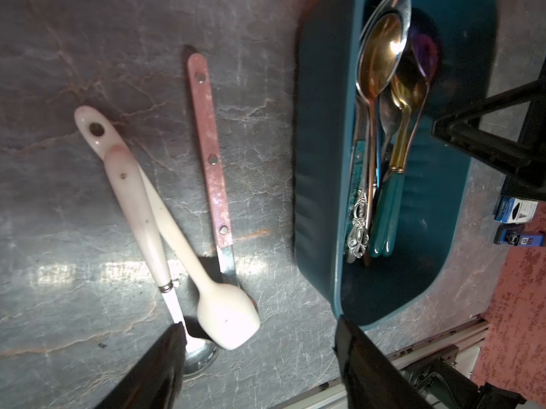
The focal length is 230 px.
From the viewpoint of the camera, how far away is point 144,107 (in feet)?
0.425

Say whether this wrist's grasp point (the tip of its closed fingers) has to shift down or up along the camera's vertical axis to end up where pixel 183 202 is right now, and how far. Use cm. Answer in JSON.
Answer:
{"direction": "up", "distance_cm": 5.1}

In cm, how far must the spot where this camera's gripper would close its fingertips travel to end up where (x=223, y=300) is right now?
7.1

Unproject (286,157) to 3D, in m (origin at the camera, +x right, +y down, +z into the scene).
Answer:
(0.011, -0.036, 0.189)

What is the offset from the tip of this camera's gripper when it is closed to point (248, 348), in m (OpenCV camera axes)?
(-0.019, 0.076, 0.119)

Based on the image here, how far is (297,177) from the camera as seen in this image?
186 millimetres

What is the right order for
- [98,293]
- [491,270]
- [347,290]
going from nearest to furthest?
[98,293]
[347,290]
[491,270]

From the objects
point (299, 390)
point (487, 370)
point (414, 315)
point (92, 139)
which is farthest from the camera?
point (487, 370)

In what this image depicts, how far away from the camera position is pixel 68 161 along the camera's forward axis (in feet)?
0.383

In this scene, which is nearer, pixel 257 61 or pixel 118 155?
pixel 118 155

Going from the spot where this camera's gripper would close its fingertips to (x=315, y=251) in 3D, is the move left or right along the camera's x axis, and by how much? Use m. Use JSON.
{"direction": "right", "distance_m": 0.035}

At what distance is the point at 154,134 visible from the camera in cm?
13.5

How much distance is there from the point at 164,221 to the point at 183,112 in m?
0.065

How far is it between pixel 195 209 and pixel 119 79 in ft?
0.268

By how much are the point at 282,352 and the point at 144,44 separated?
268 millimetres

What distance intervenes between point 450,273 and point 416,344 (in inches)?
5.30

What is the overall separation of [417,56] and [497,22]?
56 millimetres

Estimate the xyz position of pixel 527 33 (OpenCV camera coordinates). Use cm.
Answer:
(38.6, -24.3, 36.8)

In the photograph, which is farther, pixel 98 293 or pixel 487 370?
pixel 487 370

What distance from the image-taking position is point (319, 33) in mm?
142

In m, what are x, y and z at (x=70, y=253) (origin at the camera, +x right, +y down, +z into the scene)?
(-0.116, 0.026, 0.126)

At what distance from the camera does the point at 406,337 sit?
394 mm

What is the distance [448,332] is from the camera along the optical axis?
19.49 inches

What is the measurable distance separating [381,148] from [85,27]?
0.228 m

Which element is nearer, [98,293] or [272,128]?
[98,293]

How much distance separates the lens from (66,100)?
0.111 m

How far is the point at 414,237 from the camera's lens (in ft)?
0.843
